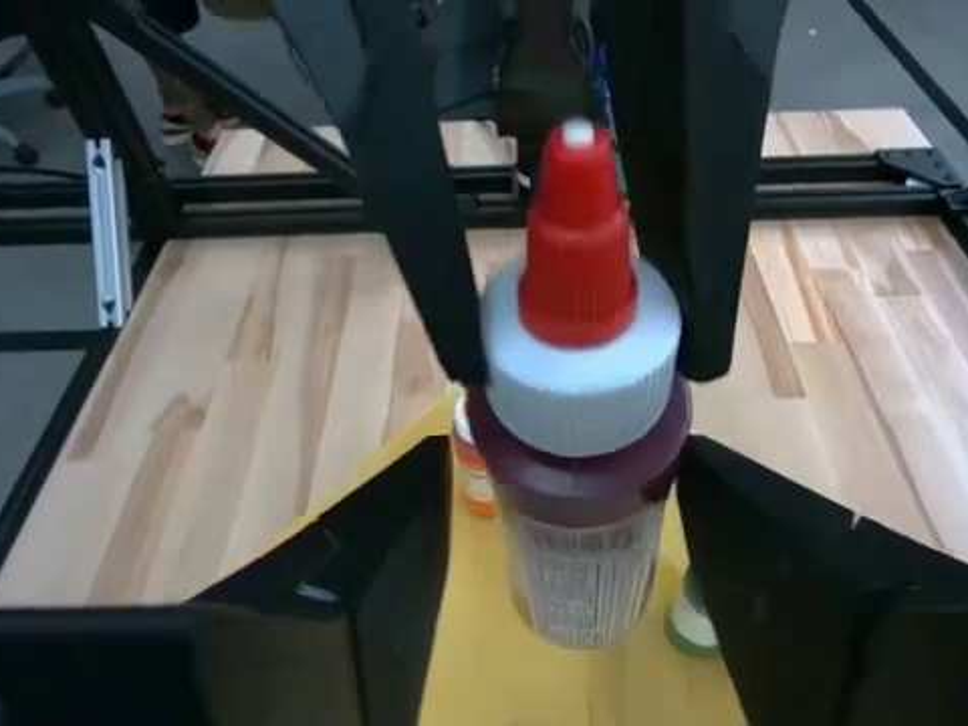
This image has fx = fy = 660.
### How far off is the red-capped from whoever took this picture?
7.2 centimeters

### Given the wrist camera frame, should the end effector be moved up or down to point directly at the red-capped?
up

